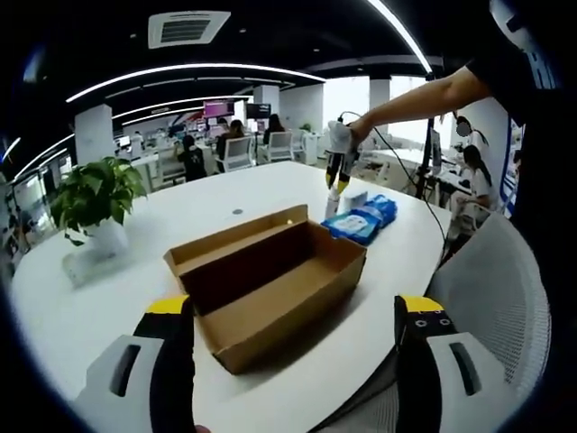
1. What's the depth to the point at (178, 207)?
Around 694 millimetres.
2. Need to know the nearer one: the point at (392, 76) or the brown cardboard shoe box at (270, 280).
The brown cardboard shoe box at (270, 280).
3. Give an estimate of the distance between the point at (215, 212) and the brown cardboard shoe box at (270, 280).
Around 391 millimetres.
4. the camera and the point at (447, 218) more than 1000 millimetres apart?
No.
